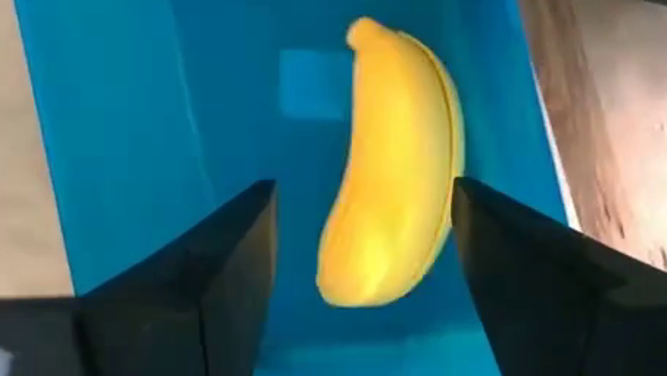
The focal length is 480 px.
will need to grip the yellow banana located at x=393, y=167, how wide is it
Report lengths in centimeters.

I'd put it at 3.6 cm.

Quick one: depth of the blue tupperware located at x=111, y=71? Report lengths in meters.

Estimated at 0.157 m.

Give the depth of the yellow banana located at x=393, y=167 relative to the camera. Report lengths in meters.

The camera is 0.140 m from the yellow banana located at x=393, y=167.

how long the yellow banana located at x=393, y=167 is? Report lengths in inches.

Best guess, 3.3 in.

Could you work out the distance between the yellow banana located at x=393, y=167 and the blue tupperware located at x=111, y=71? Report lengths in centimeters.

Around 9.7 cm.

